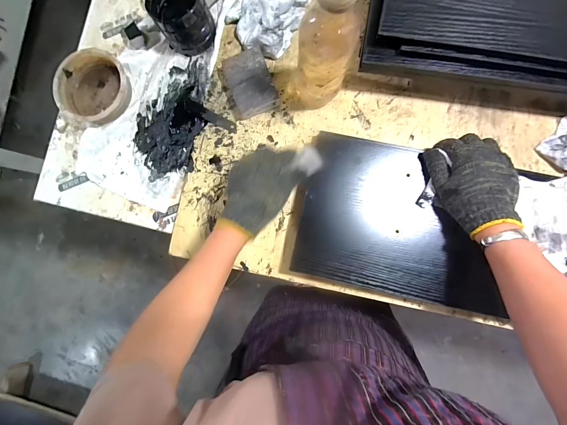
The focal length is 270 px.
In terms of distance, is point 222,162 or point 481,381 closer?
point 222,162

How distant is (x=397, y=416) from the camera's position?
0.198 m

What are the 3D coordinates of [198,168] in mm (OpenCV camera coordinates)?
(-146, -76, 462)

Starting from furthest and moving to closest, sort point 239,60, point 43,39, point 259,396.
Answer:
point 43,39, point 239,60, point 259,396

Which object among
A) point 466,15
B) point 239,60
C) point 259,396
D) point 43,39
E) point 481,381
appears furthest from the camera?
point 43,39

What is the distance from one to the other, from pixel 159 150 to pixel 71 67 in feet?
0.710

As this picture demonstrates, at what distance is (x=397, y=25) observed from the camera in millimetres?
360

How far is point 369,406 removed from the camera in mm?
205

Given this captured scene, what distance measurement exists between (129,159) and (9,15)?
1.148 metres

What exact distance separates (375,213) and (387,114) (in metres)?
0.174

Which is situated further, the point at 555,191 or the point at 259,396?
the point at 555,191

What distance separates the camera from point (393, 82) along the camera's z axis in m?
0.457

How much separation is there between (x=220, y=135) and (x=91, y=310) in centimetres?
153.8

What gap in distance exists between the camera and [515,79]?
0.370 metres

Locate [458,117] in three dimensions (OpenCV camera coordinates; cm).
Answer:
(28.7, -15.6, 43.9)

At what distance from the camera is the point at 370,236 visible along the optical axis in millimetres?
405

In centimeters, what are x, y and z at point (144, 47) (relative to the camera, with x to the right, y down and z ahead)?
(-26.0, -30.9, 50.1)

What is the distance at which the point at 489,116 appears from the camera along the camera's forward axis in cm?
43.6

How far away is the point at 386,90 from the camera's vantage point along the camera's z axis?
45.5 cm

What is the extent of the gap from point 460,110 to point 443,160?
13.0cm

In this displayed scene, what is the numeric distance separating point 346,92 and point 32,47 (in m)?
1.859

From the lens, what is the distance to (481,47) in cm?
34.5
